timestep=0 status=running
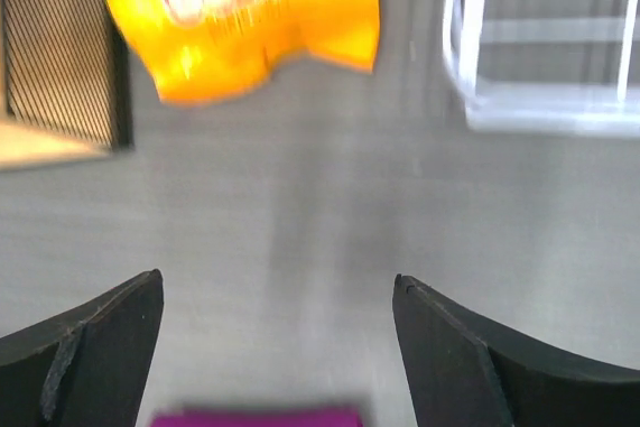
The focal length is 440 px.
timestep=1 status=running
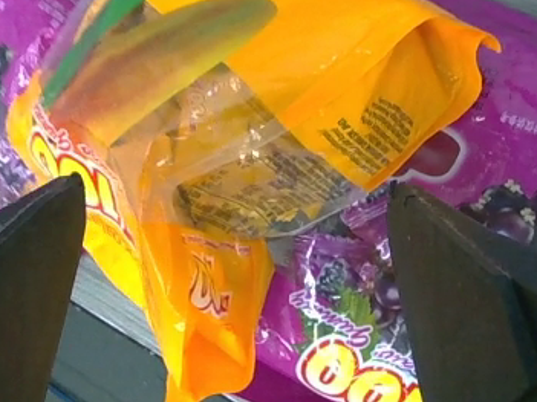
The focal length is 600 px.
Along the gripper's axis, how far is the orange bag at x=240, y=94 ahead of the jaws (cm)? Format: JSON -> {"value_cm": 3.2}
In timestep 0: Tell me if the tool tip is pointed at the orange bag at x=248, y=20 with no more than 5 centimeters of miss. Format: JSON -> {"value": true}
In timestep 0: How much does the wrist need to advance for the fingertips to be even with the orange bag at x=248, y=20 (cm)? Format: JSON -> {"value_cm": 13.5}
